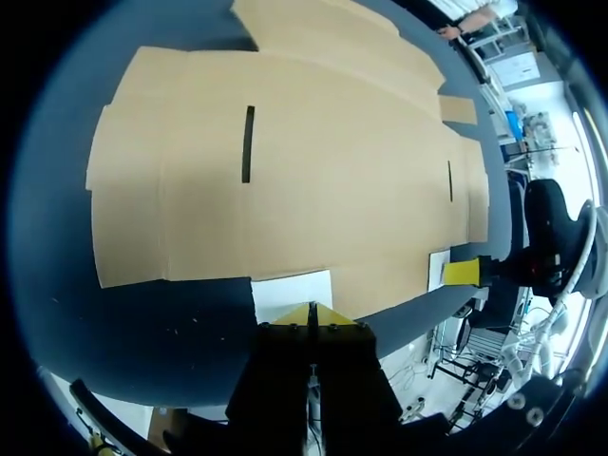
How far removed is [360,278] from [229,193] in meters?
0.093

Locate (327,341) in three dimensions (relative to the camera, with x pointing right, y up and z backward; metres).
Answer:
(0.006, -0.041, -0.069)

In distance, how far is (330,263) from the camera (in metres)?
0.115

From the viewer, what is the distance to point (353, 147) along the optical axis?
123 mm

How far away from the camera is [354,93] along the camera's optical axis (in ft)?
0.409

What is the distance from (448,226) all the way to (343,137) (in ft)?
0.460

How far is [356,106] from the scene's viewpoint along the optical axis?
12.5 centimetres

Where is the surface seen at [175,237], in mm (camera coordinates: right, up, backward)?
(-68, -2, -82)

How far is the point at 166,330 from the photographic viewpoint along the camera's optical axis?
3.05 inches

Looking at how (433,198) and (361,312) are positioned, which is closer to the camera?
(361,312)

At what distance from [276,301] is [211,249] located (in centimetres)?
4.4

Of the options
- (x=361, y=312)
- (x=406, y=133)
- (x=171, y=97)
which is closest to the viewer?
(x=171, y=97)

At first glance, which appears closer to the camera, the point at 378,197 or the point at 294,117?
the point at 294,117

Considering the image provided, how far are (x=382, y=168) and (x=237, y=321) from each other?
0.443ft

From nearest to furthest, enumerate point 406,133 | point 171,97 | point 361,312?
point 171,97 < point 361,312 < point 406,133

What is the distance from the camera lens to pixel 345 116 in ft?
0.396

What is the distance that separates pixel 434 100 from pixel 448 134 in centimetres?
4.8

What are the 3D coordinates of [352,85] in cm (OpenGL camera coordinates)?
(3.2, 11.9, -12.4)

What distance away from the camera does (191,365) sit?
81 millimetres

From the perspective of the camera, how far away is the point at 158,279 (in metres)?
0.078

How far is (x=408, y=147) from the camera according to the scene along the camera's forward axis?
0.478 ft

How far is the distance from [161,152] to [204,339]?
102 mm

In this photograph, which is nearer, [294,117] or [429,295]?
[294,117]
